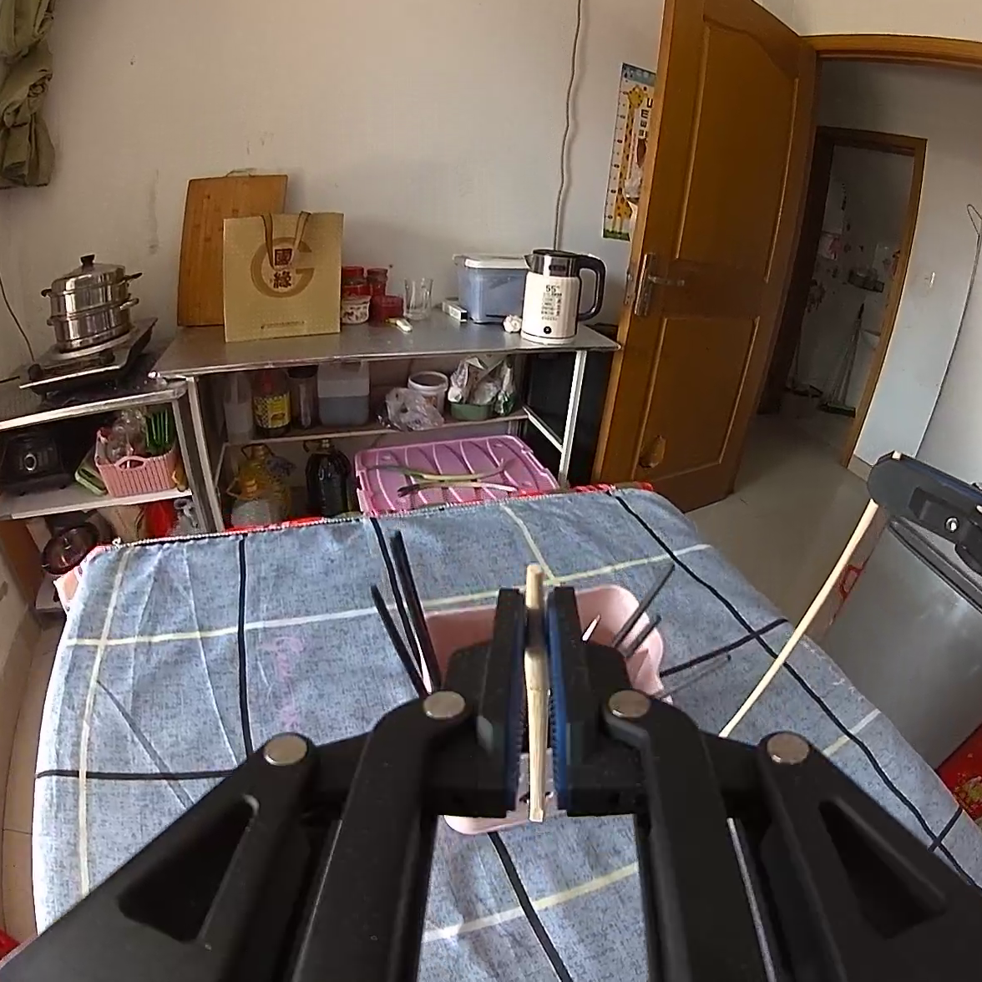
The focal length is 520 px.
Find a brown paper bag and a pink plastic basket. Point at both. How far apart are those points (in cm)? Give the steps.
Brown paper bag: pixel (281, 260), depth ≈ 107.5 cm
Pink plastic basket: pixel (499, 456), depth ≈ 156.0 cm
Offset across the image ≈ 69.7 cm
Depth offset = 156.0 - 107.5 = 48.5 cm
Straight-line distance = √(offset across the image² + depth offset²) = √(69.7² + 48.5²) = 84.9 cm
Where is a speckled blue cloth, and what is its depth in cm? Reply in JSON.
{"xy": [143, 723], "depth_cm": 30.0}
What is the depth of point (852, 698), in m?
0.41
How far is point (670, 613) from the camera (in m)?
0.52
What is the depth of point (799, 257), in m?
2.76
